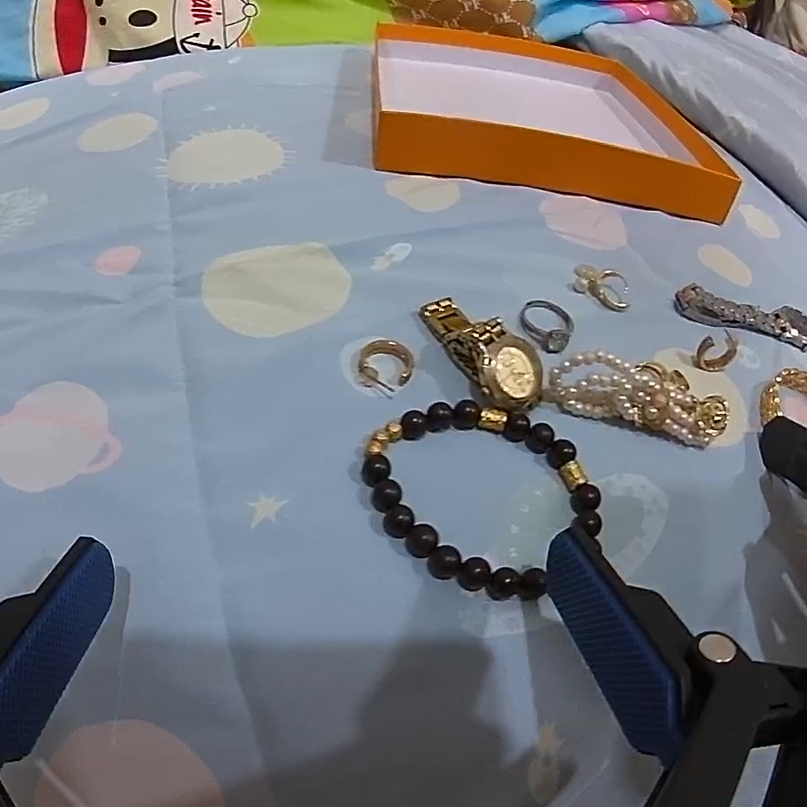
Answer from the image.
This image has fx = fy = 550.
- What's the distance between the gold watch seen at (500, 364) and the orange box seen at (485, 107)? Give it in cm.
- Measured point to point, the gold watch seen at (500, 364) and the orange box seen at (485, 107) are 23.7 centimeters apart.
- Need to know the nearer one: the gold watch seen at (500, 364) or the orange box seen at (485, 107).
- Looking at the gold watch seen at (500, 364) and the orange box seen at (485, 107), what sits nearer the lens is the gold watch.
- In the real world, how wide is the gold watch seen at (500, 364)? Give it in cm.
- The true width of the gold watch seen at (500, 364) is 2.0 centimeters.
